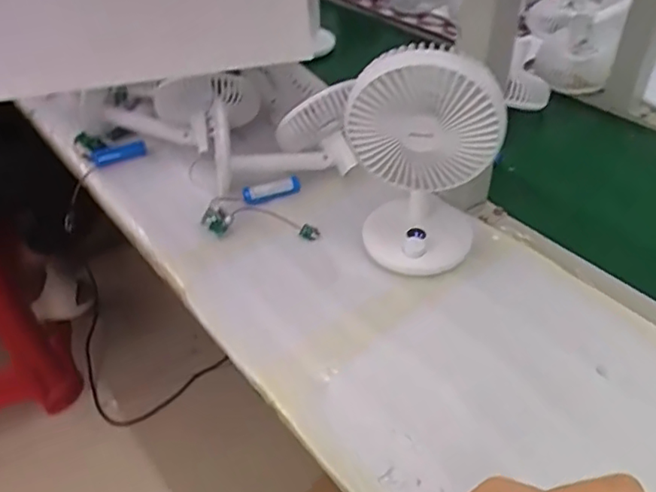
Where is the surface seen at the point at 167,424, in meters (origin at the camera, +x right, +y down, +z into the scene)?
(-0.398, 0.443, 1.476)

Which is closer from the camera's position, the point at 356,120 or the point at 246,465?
the point at 356,120

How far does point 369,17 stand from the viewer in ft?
3.579

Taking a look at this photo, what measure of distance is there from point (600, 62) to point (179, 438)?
4.120 feet

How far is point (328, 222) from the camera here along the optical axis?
2.164ft

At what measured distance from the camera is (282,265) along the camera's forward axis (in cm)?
63.2

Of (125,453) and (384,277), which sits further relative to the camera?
(125,453)

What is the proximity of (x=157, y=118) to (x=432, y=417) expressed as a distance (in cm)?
52.4

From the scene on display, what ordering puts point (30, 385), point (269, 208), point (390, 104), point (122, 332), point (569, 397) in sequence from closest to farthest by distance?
point (390, 104) → point (569, 397) → point (269, 208) → point (30, 385) → point (122, 332)

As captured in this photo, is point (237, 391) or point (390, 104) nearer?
point (390, 104)

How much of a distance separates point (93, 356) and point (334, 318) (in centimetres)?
123.7

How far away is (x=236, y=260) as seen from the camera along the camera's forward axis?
2.158ft

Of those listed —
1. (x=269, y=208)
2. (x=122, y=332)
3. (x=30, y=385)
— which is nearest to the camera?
(x=269, y=208)

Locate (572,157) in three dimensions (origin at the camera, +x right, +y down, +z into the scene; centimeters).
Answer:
(37.4, -13.5, 91.0)

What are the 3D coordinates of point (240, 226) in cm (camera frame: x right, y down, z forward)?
(-9.8, -2.2, 66.8)

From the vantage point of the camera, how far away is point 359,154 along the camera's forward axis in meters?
0.524

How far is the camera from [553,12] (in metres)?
1.040

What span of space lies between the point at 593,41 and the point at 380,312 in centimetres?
56.0

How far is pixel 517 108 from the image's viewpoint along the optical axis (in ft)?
2.730

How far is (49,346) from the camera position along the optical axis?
1.504 m

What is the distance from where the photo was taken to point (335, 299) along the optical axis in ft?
1.912

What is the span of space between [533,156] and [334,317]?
19.69 inches

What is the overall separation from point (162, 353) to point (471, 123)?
1.264 meters
